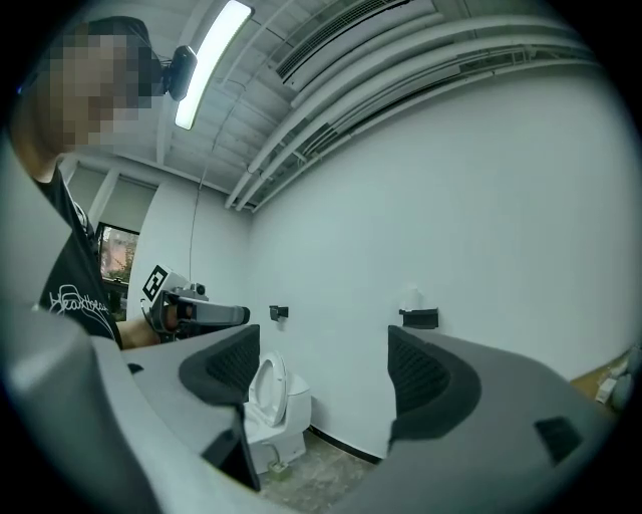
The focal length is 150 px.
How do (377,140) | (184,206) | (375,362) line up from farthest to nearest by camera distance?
1. (184,206)
2. (377,140)
3. (375,362)

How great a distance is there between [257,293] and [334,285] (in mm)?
1193

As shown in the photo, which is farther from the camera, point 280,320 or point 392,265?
point 280,320

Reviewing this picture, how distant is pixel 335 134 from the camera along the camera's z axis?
1.229 meters

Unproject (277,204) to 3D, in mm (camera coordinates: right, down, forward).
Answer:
(-582, -673, 1918)

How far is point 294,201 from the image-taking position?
1.631 metres

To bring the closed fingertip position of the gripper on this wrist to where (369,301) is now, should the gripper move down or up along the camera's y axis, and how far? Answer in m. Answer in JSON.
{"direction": "down", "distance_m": 0.214}

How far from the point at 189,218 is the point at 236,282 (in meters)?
1.161

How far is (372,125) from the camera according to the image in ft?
3.537

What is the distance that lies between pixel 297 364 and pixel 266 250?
130.6 centimetres

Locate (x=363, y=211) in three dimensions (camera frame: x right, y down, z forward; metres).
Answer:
(0.288, -0.294, 0.982)

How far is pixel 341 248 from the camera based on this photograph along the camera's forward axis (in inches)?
40.96

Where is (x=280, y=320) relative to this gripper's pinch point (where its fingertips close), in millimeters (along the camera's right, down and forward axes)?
(-377, 571, 1233)

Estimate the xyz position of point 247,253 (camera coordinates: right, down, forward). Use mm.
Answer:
(-1167, -21, 2257)

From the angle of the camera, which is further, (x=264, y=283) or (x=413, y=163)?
(x=264, y=283)

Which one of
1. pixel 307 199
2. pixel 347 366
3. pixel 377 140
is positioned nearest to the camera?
pixel 347 366

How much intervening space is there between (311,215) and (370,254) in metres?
0.711

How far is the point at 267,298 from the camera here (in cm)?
157.4

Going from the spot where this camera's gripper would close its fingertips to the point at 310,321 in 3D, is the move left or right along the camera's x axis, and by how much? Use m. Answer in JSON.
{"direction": "left", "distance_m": 0.073}

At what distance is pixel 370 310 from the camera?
80.3 centimetres

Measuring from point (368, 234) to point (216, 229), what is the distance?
2.162 metres

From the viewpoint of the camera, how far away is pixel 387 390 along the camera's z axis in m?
0.609

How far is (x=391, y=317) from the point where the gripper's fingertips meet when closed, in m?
0.766

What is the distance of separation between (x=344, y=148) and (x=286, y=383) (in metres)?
1.878

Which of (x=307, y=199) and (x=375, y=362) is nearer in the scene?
(x=375, y=362)

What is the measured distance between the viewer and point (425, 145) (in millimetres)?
736

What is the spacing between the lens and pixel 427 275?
0.643 meters
